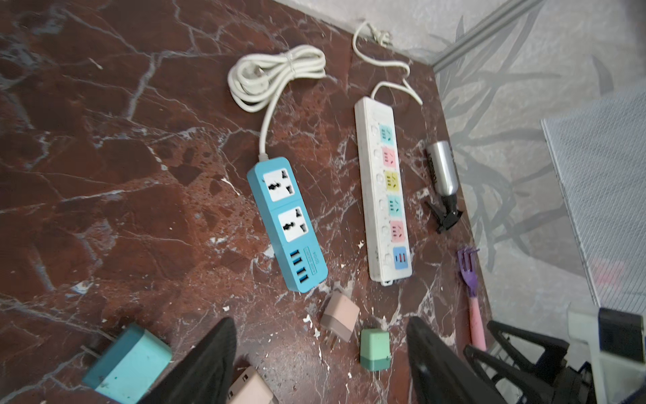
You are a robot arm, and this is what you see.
If the blue power strip tows the green plug behind it, which way is the pair heading in the image, right or left?
Left
Which way, right or left in the image, would the green plug be shoved if the blue power strip were pushed straight into it?
Right
With y growing downward, would a filter keeping objects whose y is greater than the y of the blue power strip keep the green plug?
Yes
